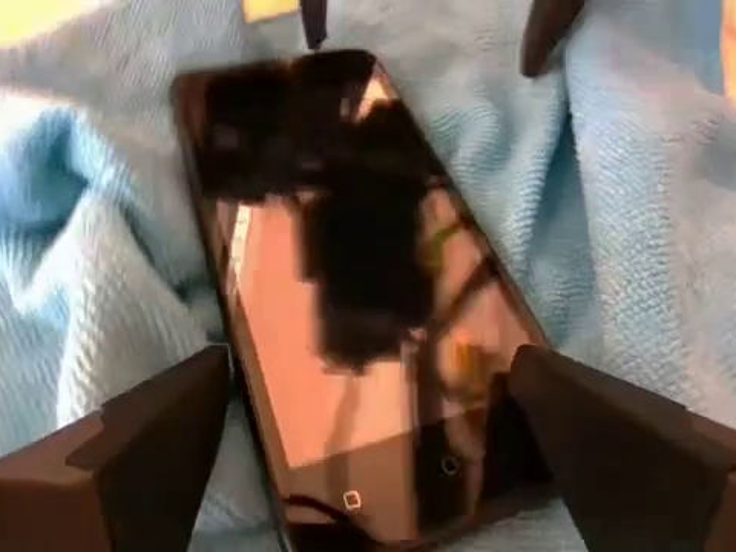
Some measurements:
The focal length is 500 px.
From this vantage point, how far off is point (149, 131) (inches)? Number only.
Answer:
5.8
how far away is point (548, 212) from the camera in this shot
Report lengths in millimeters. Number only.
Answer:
146
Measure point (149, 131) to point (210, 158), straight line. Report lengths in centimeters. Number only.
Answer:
2.6
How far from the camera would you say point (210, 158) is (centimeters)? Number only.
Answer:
13.9
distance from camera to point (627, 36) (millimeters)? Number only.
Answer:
156
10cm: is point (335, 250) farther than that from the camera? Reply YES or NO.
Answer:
YES
